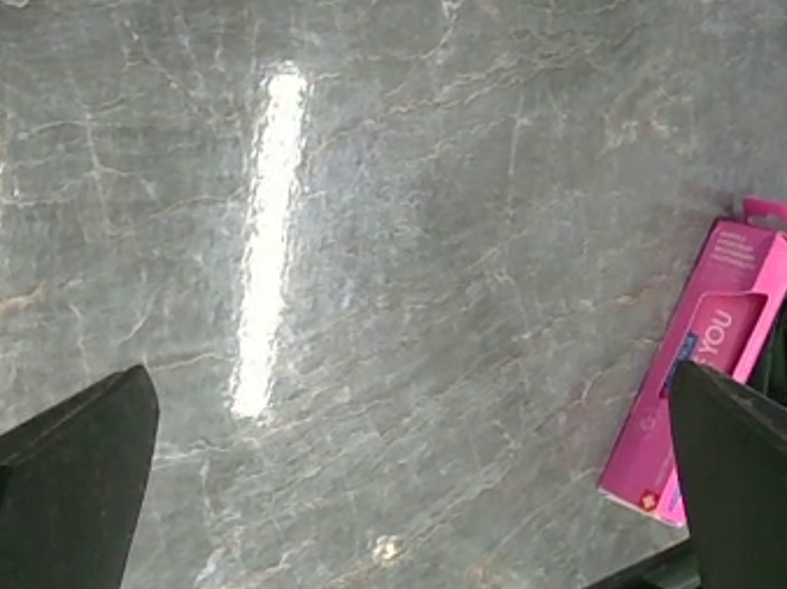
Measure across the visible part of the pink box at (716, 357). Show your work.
True span ≈ 4.6 cm
Edges: (666, 335), (749, 372)
Span in pixels = sqrt((749 - 666)^2 + (372 - 335)^2) = 91 px
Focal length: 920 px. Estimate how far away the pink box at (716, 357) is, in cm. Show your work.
Depth = focal length * true span / span in pixels = 920 * 4.6 / 91 = 46.5 cm
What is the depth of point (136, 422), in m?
0.139
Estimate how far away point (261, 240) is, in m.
0.292
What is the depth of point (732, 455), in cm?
11.9
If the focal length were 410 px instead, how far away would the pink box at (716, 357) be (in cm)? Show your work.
Depth = focal length * true span / span in pixels = 410 * 4.6 / 91 = 20.7 cm
